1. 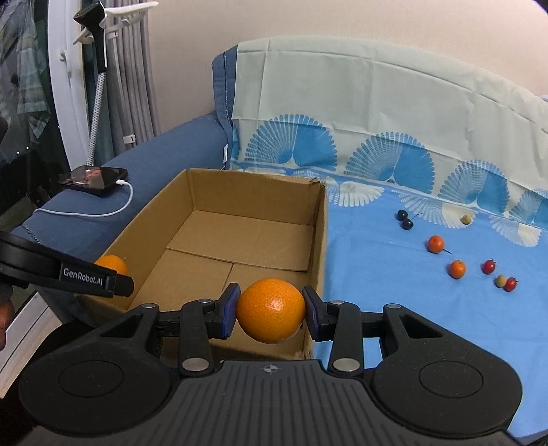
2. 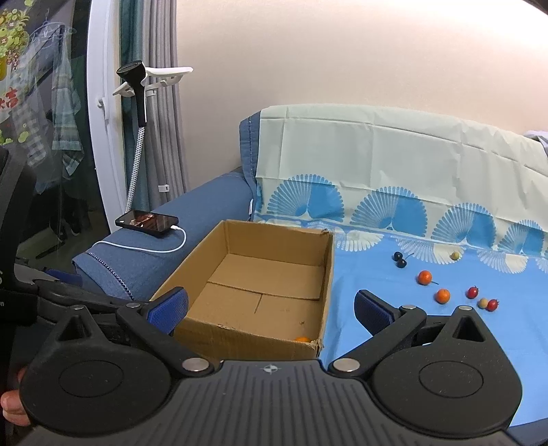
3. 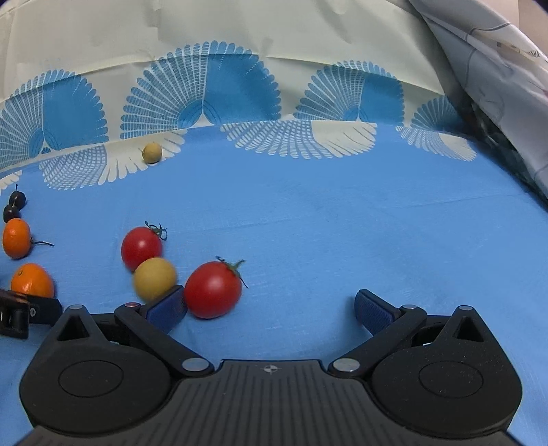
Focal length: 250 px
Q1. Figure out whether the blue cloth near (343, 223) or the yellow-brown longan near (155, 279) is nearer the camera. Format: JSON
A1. {"result": "yellow-brown longan"}

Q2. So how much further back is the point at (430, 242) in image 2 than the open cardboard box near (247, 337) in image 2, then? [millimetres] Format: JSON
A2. {"result_mm": 419}

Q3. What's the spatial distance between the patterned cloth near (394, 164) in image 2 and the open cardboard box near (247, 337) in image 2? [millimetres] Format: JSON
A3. {"result_mm": 710}

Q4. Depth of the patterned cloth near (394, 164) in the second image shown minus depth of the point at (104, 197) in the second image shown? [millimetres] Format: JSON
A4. {"result_mm": -329}

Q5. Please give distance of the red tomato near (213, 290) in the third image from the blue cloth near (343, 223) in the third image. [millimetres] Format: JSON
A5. {"result_mm": 128}

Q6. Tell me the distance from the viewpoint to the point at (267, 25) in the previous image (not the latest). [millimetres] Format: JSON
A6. {"result_mm": 824}

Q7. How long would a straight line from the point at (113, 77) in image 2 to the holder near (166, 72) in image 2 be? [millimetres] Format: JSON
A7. {"result_mm": 435}

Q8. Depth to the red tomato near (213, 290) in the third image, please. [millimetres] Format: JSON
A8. {"result_mm": 131}

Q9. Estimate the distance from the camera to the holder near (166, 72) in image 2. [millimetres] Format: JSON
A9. {"result_mm": 730}

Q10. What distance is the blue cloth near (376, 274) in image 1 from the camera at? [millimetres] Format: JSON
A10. {"result_mm": 445}

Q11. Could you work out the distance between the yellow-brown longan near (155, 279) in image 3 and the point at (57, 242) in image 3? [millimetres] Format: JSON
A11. {"result_mm": 139}

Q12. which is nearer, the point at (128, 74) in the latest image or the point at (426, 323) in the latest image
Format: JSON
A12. {"result": "point at (426, 323) in the latest image"}

